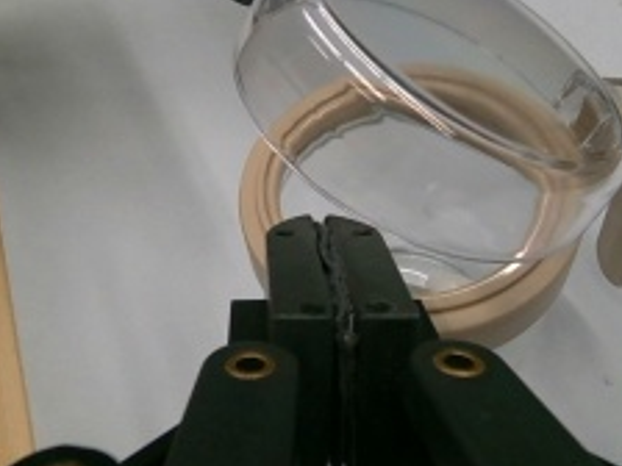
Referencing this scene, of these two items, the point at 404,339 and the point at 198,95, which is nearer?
the point at 404,339

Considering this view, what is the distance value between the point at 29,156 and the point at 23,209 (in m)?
0.03

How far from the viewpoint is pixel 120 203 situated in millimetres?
266

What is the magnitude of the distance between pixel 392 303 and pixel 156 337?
0.547 feet

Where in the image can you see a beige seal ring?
(515, 300)

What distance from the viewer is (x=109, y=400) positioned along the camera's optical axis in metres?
0.22

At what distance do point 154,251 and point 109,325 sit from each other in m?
0.04

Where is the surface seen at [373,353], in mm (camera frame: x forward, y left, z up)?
(77, -8, -15)

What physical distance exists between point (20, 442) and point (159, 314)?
2.62 inches

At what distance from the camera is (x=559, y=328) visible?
0.707 ft

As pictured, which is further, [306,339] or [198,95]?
[198,95]

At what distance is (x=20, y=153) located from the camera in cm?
29.0

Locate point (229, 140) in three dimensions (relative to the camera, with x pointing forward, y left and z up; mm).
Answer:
(282, 39, 44)

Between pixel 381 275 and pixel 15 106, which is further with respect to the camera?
pixel 15 106

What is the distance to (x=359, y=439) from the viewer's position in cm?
7.8

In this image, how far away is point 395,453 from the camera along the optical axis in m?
0.08

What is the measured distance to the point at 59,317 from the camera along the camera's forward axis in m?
0.24

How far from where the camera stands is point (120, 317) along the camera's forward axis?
0.23m
